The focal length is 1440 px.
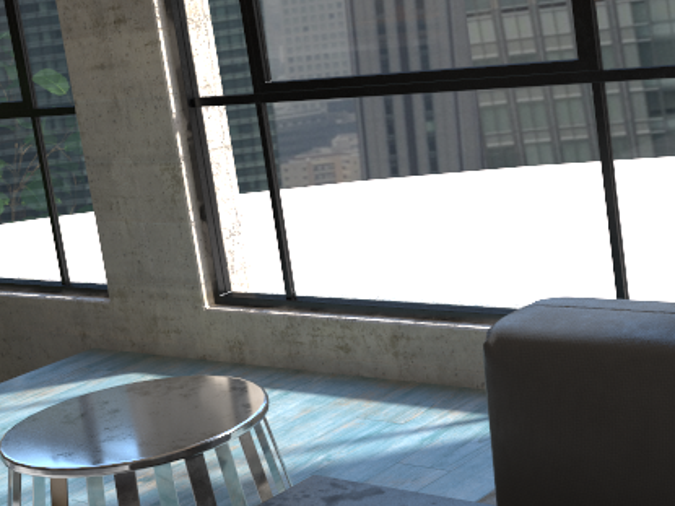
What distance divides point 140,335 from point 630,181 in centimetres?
192

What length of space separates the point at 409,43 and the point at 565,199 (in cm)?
61

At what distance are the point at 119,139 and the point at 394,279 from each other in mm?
1093

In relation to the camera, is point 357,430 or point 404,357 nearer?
point 357,430

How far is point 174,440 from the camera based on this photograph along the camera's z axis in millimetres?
2274

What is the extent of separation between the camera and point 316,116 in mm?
4114

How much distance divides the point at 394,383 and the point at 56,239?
158cm

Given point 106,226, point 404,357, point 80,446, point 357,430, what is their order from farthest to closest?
1. point 106,226
2. point 404,357
3. point 357,430
4. point 80,446

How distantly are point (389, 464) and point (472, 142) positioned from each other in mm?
898

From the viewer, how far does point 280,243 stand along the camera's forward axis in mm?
4325

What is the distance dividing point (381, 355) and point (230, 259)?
2.23 ft

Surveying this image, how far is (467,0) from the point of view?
367 cm

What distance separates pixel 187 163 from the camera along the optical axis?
176 inches

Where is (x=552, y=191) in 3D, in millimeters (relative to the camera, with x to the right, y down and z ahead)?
(545, -157, 3645)

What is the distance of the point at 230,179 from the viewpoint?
4412 mm

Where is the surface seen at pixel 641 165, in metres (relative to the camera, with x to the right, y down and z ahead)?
(0.73, -0.21, 3.46)

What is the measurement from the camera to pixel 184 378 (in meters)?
2.62

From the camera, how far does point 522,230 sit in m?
3.74

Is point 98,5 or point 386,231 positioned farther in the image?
point 98,5

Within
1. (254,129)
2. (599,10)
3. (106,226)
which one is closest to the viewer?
(599,10)

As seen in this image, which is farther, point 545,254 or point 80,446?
point 545,254

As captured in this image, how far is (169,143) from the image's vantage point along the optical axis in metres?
4.45

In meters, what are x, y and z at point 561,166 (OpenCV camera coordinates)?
(0.56, -0.22, 3.61)
